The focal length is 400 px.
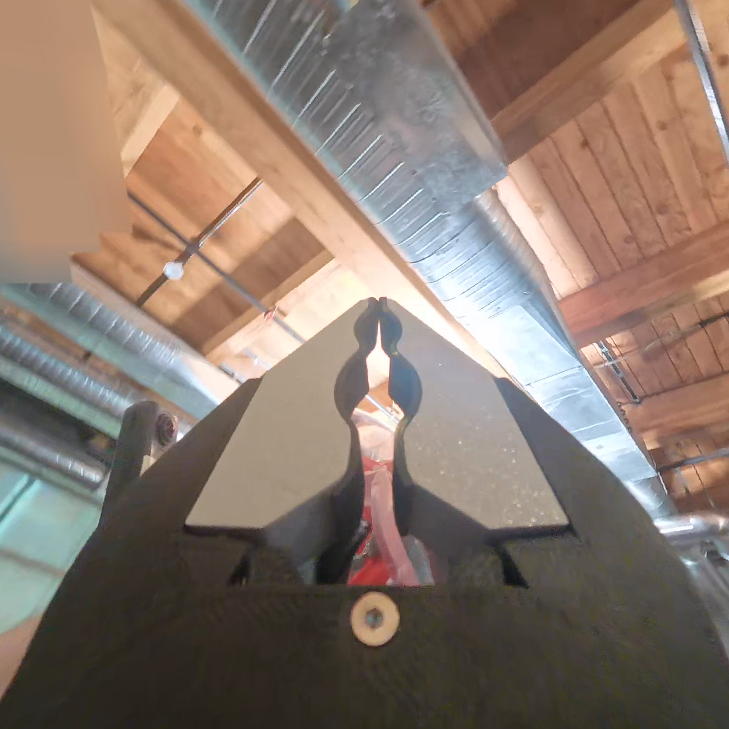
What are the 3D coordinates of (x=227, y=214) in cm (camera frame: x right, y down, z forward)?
(-88.6, -97.7, 258.2)

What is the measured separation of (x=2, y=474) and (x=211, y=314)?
10.426ft

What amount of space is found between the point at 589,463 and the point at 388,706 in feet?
0.171

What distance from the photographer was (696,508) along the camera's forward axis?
350.9cm

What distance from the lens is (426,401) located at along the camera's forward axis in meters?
0.088

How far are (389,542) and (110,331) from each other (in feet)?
10.150

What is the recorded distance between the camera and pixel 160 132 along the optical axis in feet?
7.619

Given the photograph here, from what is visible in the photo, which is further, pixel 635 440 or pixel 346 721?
pixel 635 440

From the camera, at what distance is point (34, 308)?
261.0 cm

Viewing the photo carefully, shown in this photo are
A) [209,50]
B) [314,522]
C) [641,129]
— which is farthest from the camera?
[641,129]

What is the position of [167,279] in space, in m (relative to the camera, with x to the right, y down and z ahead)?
(-1.504, -0.661, 3.107)

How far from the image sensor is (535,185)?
218.3 centimetres

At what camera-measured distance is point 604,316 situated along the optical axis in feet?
7.668

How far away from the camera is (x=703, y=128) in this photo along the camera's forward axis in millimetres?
1859

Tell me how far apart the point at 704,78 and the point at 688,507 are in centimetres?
361.4

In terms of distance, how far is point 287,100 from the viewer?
1326 mm

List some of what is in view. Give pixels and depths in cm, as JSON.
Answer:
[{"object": "maze ball", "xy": [375, 551], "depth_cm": 13.3}, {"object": "metal duct", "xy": [398, 110], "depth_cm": 127.6}]

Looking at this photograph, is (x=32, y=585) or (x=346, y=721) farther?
(x=32, y=585)
